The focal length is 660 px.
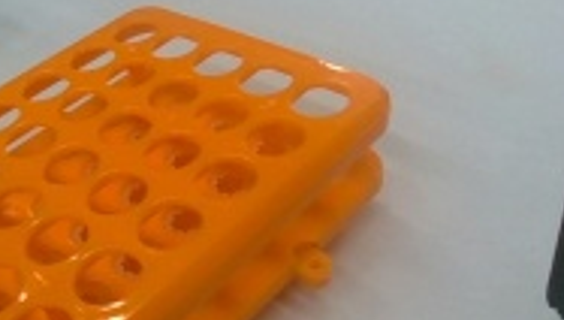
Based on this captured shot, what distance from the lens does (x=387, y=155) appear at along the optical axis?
0.266m

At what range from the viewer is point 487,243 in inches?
8.96

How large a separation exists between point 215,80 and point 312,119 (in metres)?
0.041

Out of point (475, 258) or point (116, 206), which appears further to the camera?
point (475, 258)

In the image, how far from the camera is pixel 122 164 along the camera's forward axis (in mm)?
196

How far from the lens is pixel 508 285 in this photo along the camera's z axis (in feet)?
0.702

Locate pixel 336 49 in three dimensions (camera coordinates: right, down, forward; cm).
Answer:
(2.5, -5.3, 32.8)

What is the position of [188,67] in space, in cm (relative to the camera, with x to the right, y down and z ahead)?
(-3.4, -3.3, 23.4)

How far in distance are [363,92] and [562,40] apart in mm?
149

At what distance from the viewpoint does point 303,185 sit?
190 millimetres

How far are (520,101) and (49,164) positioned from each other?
0.631 feet

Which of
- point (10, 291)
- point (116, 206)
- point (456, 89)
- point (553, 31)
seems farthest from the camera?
point (553, 31)

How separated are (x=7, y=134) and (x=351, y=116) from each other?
11.3 centimetres

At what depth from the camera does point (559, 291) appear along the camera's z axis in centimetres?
9.0

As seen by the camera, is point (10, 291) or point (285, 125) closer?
point (10, 291)

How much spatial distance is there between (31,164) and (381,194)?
12.6cm

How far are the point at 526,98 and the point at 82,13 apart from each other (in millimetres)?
244

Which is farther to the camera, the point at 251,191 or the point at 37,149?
the point at 37,149

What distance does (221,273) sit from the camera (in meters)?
0.171

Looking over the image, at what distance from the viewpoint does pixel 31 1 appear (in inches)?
15.71

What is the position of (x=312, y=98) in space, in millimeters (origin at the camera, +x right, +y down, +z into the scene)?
(10, -21, 228)

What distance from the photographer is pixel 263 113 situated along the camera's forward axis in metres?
0.210

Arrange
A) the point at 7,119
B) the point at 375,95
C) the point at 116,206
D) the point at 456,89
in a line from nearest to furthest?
the point at 116,206 → the point at 375,95 → the point at 7,119 → the point at 456,89
